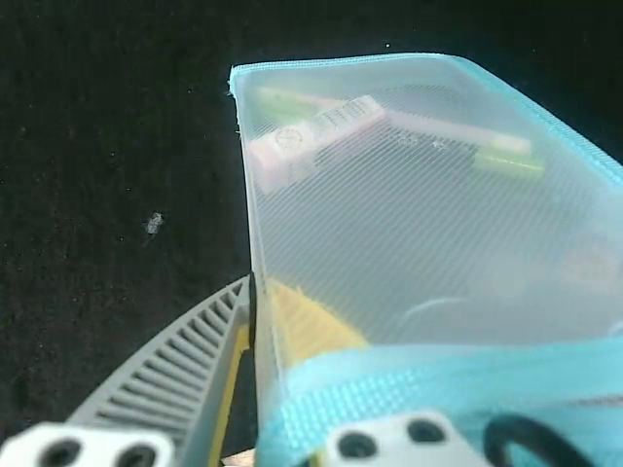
Is the spot at <553, 88> further away from the camera than the spot at <374, 158>? (Y/N)
Y.
What is the depth value of the spot at <159, 226> (inches)? Leave out the unit.
9.6
Please give distance of the spot at <159, 226> from the spot at <374, 158>. Use inches. Leave out the unit.
4.9
